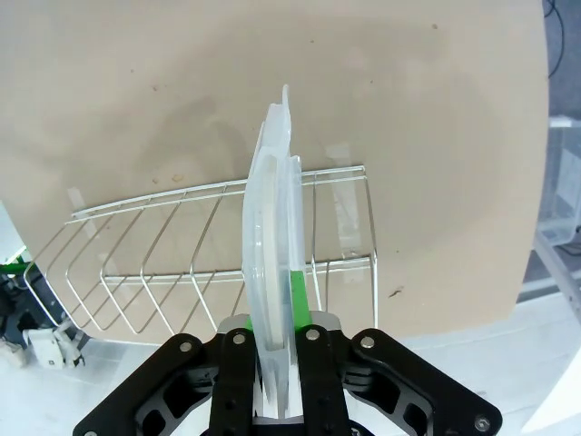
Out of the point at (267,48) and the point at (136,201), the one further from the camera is the point at (136,201).
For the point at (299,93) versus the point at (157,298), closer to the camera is the point at (299,93).
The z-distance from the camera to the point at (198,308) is 34.3 cm.
